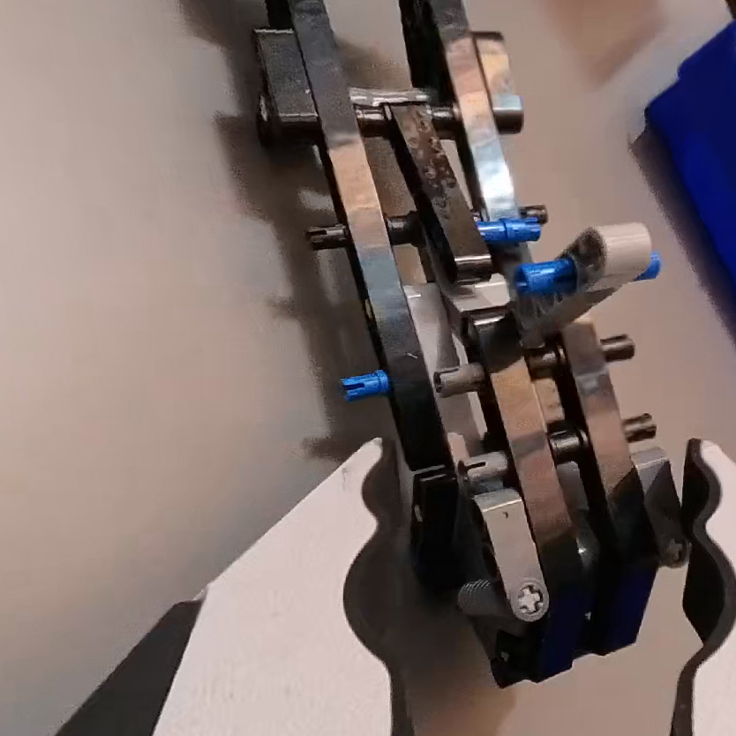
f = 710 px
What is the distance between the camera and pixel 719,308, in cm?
30 cm
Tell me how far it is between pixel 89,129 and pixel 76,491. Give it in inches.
3 in
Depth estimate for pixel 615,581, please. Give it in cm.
12 cm
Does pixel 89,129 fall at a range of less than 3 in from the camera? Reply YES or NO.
NO
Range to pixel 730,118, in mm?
271 mm
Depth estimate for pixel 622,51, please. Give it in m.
0.31 m
